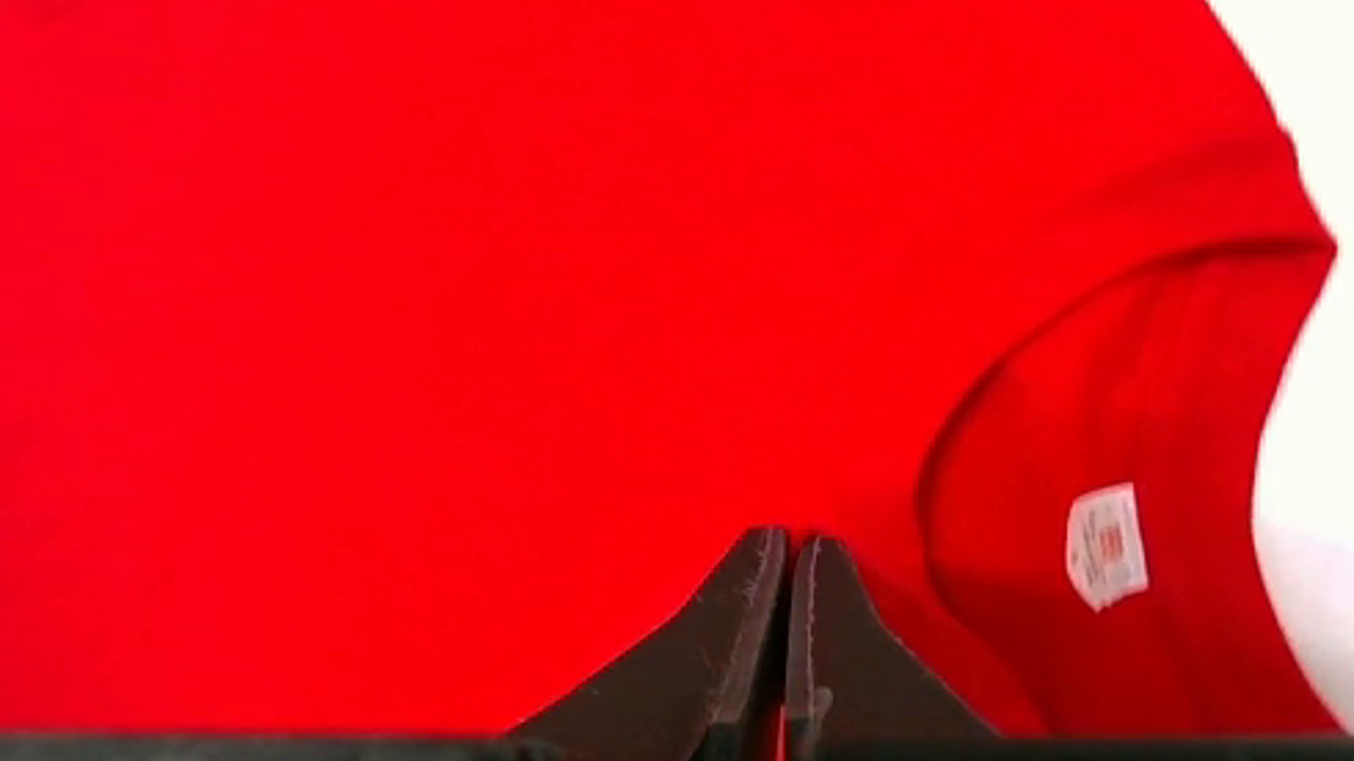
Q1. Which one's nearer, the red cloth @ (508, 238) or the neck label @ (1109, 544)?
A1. the neck label

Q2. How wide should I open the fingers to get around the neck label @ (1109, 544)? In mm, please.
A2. ~20 mm

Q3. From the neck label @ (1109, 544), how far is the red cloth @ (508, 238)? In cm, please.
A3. ~19.3 cm

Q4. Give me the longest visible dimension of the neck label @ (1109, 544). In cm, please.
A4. ~2.8 cm

